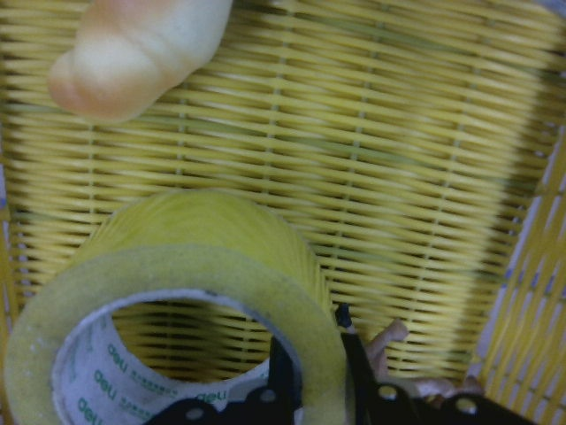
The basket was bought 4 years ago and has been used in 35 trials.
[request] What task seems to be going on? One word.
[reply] Grasping
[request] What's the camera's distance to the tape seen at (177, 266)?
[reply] 110 mm
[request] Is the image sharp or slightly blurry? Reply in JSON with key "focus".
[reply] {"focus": "slightly blurry"}
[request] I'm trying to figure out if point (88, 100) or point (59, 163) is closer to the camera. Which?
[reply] point (88, 100)
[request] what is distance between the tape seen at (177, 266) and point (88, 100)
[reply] 62 mm
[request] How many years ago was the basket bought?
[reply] The basket was bought 4 years ago.
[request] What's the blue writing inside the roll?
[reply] The writing is green, not blue.
